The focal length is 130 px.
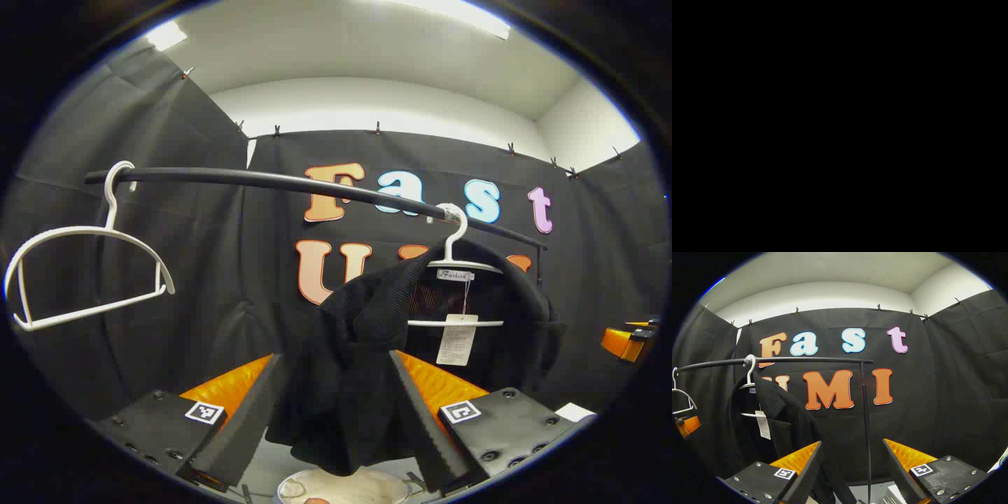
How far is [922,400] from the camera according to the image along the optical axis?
93.9cm

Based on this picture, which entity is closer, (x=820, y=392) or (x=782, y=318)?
(x=820, y=392)

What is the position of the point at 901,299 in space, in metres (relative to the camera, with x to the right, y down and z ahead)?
(0.782, -1.217, 1.179)

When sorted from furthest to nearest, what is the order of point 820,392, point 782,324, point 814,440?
point 782,324 → point 820,392 → point 814,440

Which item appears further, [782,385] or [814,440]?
[782,385]

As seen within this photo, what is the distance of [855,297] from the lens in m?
1.163

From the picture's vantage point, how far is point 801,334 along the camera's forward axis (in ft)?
3.429

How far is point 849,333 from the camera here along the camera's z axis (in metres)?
1.029

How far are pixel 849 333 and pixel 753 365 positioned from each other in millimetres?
900

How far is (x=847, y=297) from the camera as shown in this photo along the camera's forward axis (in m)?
1.159

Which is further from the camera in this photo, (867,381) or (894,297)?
(894,297)

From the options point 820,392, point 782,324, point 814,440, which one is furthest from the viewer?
point 782,324

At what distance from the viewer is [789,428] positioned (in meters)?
0.192

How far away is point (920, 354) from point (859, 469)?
1.407 meters

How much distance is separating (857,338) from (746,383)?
0.936 m

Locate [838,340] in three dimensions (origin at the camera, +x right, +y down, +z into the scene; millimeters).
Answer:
(-17, -374, 1028)

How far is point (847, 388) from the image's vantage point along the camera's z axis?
3.125 ft

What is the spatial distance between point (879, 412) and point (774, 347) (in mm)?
1152

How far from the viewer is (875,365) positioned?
3.245 feet

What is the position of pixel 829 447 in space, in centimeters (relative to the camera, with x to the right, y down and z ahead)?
(-10.4, 67.2, 90.7)

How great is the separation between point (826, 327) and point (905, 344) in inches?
30.03

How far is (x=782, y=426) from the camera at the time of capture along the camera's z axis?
0.193 meters

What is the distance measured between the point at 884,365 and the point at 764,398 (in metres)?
0.952
